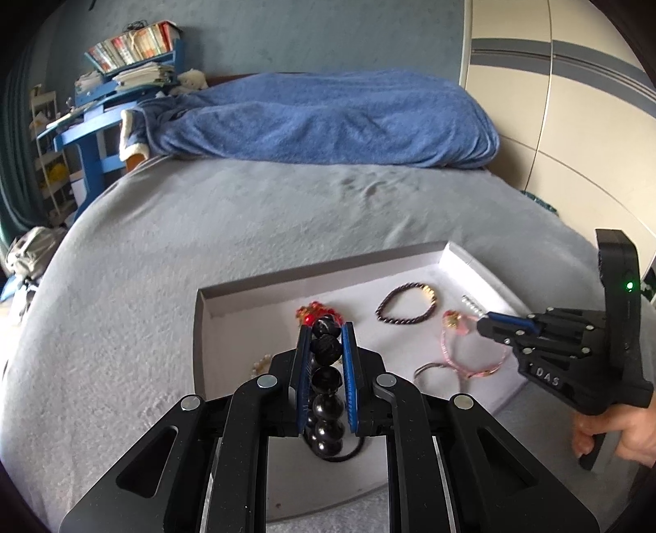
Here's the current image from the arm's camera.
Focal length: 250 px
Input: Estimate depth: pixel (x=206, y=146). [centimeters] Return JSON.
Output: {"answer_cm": 65.9}
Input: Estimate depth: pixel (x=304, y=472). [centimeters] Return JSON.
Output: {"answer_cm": 12.4}
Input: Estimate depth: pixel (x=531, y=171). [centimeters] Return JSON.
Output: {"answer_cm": 103.0}
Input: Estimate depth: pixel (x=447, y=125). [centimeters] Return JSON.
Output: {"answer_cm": 70.6}
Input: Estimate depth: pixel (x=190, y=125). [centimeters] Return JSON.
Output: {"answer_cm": 62.5}
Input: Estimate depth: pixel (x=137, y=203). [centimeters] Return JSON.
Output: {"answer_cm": 40.7}
